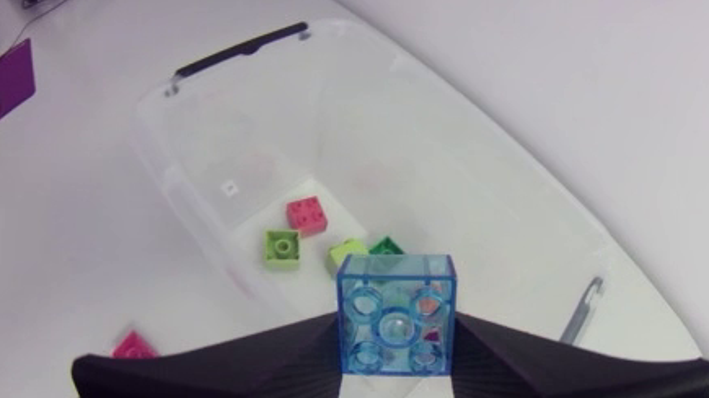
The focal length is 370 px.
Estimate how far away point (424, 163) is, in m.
0.291
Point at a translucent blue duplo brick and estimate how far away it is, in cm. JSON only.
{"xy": [395, 315], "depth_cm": 9.4}
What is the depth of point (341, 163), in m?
0.352
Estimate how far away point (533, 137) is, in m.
0.523
